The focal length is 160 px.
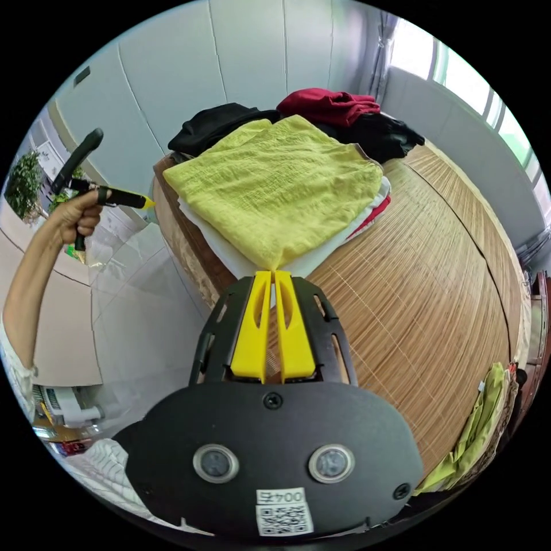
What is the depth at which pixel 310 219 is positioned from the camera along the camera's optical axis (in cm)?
27.6

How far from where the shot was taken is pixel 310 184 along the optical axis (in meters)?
0.290

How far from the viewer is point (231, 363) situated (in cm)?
6.3

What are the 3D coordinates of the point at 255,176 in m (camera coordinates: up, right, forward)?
(0.211, -0.044, 0.283)

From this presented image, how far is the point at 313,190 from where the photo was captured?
0.949 feet

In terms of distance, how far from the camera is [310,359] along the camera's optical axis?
0.065 m

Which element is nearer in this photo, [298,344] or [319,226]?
[298,344]

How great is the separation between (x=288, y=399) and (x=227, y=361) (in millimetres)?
31

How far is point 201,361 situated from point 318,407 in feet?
0.171

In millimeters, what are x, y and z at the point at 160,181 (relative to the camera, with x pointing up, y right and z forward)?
(351, -413, 415)

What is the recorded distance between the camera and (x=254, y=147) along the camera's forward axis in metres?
0.305

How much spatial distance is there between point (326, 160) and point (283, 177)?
0.135 metres

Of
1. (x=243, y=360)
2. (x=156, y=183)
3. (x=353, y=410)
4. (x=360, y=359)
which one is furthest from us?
(x=156, y=183)

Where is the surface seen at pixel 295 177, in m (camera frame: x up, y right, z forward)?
(0.211, 0.038, 0.288)

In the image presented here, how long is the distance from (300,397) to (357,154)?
507mm

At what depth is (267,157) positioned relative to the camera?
300 millimetres

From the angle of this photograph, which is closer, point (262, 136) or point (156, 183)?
point (262, 136)

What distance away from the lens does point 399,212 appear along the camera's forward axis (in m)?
0.362

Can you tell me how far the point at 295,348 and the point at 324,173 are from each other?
370 millimetres

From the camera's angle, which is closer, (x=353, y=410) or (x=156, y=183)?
(x=353, y=410)

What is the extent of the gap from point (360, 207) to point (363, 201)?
0.021 metres

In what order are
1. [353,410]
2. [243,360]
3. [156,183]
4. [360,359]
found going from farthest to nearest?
1. [156,183]
2. [360,359]
3. [243,360]
4. [353,410]

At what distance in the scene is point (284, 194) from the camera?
27.9cm
